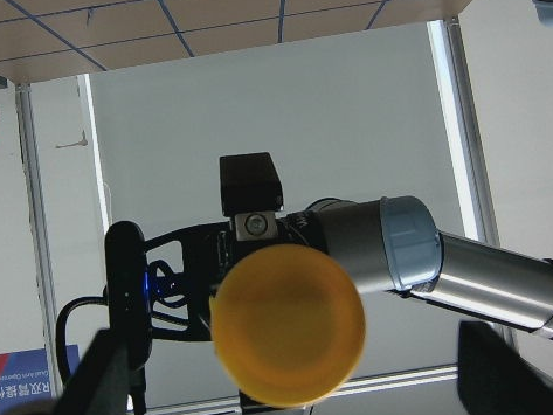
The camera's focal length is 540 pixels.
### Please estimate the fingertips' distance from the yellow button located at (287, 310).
Looks like 1.0 in.

